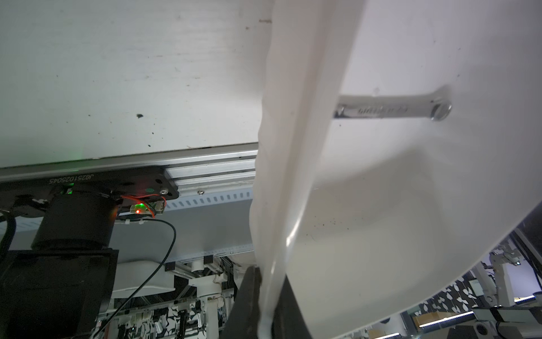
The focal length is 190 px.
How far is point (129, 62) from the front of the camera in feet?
0.446

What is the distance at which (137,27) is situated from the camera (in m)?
0.120

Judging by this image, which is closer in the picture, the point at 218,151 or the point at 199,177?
the point at 218,151

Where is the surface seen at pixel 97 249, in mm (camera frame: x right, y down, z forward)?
(-206, 92, 227)

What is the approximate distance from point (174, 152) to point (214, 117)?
0.071 metres

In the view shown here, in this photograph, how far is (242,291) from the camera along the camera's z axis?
0.076 meters

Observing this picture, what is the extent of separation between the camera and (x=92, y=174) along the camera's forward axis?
8.74 inches

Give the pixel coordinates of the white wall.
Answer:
[293,146]

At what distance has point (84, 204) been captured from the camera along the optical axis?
0.220 meters

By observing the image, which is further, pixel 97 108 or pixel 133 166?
pixel 133 166

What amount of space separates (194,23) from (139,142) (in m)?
0.131

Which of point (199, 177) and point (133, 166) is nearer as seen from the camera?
point (133, 166)

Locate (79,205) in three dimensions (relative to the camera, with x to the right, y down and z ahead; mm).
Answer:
(-219, 41, 218)

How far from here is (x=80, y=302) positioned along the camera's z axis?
0.582 feet

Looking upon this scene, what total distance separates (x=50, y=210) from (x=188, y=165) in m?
0.152

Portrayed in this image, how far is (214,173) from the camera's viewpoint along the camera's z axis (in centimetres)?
26.5

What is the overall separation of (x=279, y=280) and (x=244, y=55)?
142 millimetres

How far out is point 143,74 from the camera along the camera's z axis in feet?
0.471

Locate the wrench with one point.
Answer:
(390, 108)
